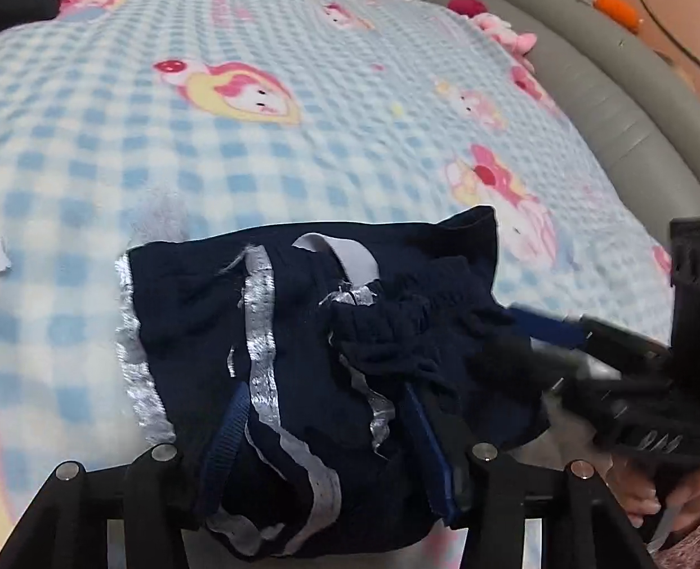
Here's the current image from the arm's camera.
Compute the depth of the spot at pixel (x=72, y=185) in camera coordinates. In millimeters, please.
Approx. 119 mm.
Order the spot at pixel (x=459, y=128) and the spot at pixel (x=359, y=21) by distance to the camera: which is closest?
The spot at pixel (x=459, y=128).
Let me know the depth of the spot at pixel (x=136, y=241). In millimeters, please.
Approx. 126 mm.
